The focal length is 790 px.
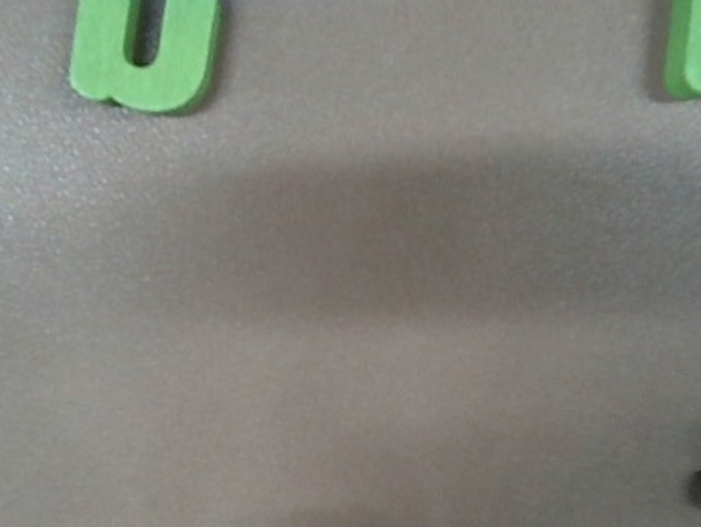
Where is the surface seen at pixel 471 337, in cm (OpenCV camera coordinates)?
(2.3, 1.4, 15.2)

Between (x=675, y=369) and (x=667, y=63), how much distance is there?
0.058m

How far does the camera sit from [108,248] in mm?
148

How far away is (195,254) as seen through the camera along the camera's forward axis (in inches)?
5.86

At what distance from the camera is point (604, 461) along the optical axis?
155 mm

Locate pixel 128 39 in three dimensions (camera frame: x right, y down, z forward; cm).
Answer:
(-3.9, -3.9, 14.1)

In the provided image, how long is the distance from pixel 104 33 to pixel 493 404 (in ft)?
0.323

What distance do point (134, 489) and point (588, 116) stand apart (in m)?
0.113

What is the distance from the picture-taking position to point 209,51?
0.141 meters

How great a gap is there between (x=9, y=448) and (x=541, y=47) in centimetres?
12.7

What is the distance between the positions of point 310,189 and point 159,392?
49 mm

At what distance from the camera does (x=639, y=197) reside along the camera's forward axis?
0.151 metres

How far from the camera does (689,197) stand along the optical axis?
0.152 meters

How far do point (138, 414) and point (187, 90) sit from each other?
0.062 m

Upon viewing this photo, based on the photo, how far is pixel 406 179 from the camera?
14.9 centimetres

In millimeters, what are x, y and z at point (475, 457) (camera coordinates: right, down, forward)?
(25, 39, 154)

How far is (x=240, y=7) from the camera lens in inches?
5.74

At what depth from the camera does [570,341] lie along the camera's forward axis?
6.03 inches
